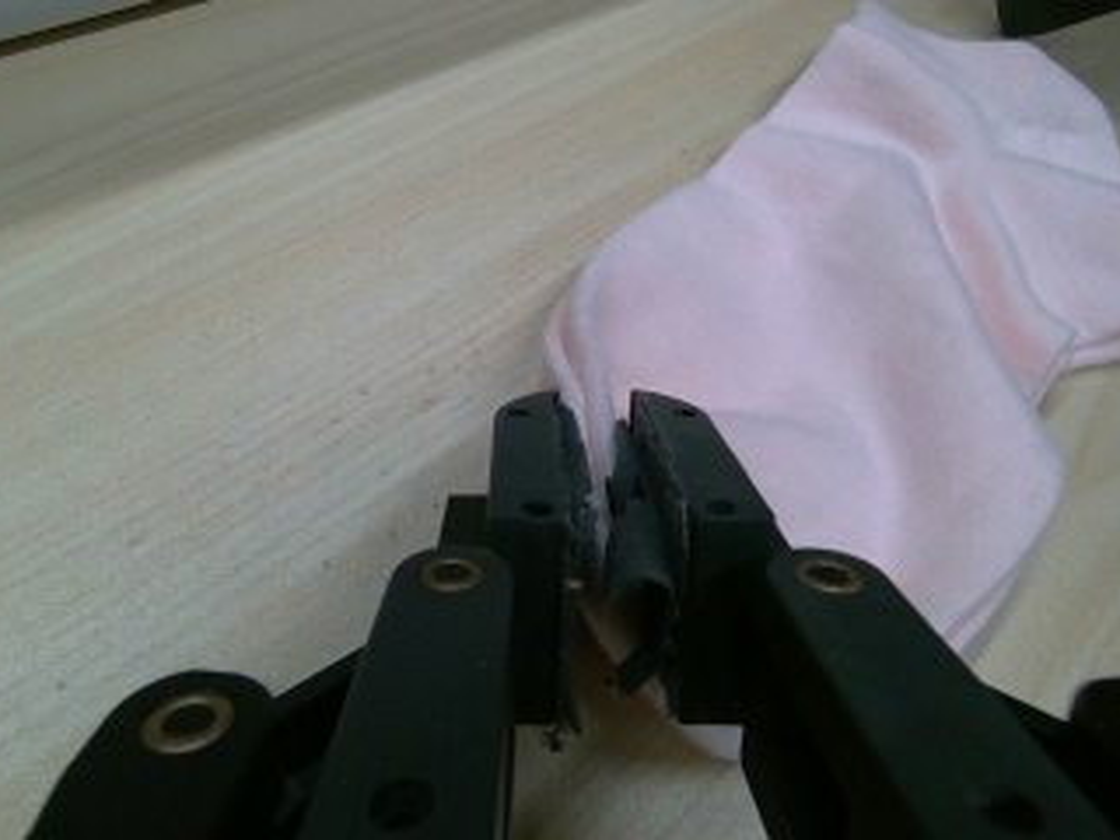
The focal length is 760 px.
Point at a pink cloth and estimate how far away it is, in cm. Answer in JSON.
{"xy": [918, 253], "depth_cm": 13.4}
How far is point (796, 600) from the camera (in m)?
0.064
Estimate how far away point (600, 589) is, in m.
0.080
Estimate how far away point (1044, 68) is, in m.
0.185
